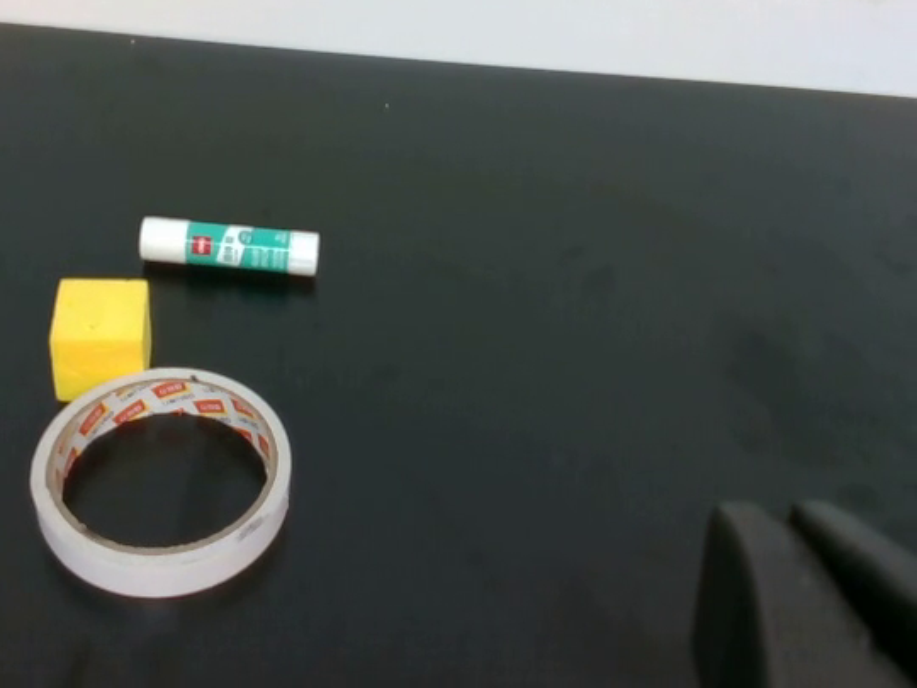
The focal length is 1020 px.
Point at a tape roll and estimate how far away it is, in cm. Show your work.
Pixel: (119, 568)
Opposite edges: (31, 483), (289, 483)
Apparent span = 289 - 31 = 258 px
Actual span ~ 9.5 cm
Depth = focal length * actual span / apparent span = 1020 * 9.5 / 258 = 37.6 cm
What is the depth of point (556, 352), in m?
0.493
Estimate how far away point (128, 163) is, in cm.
57.5
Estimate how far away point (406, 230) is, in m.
0.554
